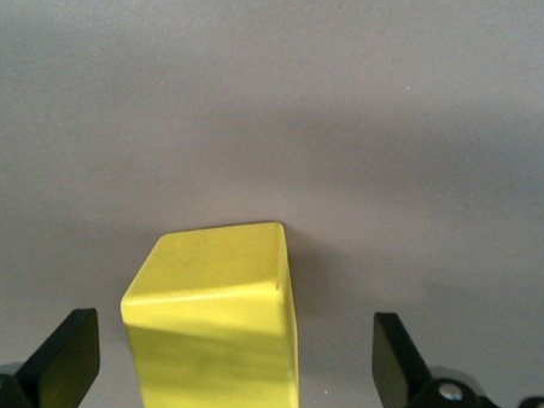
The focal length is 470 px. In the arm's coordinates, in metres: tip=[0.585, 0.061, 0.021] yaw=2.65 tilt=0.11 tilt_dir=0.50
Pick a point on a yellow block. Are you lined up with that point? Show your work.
Yellow block: at (208, 308)
Going straight down, the gripper lands at: (240, 324)
Error right in the image ≈ -0.007 m
Error up in the image ≈ 0.019 m
Image right, in the arm's axes = (cos(yaw), sin(yaw)) = (cos(2.65), sin(2.65)) = (-0.882, 0.472)
Image up, in the arm's axes = (-sin(yaw), cos(yaw)) = (-0.472, -0.882)
Move = error right × image right + error up × image up = -0.007 × (-0.882, 0.472) + 0.019 × (-0.472, -0.882) = (-0.003, -0.020) m
Goal = tip + move = (0.585, 0.061) + (-0.003, -0.020) = (0.582, 0.041) m
Distance to move = √((-0.003)² + (-0.020)²) = 0.02022 m
Lined up (within 0.02 m)? 0.02022 ≥ 0.02, so no
